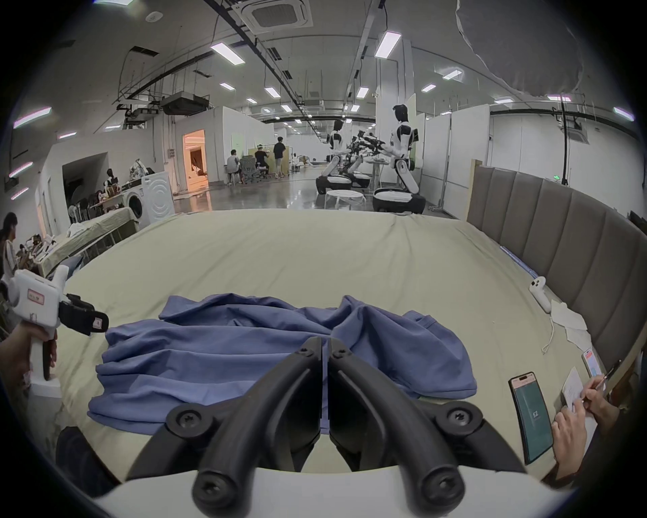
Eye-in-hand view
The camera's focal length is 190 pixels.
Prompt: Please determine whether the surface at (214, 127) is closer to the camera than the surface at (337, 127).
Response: nope

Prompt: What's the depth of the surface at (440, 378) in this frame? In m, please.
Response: around 0.19 metres

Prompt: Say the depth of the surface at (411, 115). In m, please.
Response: around 2.56 metres

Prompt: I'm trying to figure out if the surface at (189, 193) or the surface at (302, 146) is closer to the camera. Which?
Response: the surface at (189, 193)

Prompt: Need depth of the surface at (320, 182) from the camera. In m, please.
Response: around 3.72 metres

